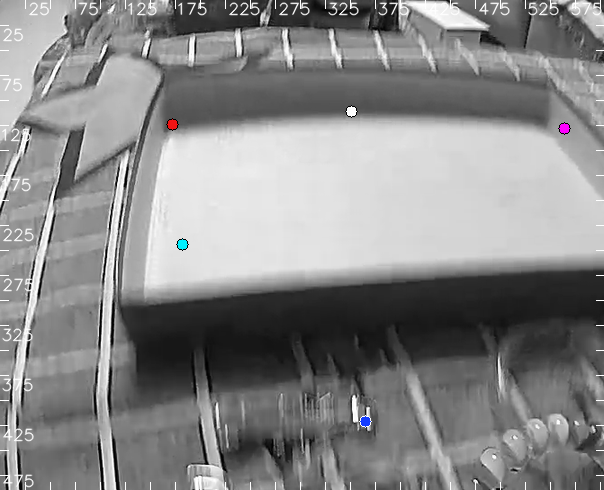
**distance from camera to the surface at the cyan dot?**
11.4 in

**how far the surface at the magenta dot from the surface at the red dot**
11.2 in

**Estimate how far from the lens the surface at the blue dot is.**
8.3 in

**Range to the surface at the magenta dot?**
15.1 in

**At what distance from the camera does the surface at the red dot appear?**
14.9 in

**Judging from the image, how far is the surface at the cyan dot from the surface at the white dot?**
6.7 in

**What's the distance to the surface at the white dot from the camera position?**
15.6 in

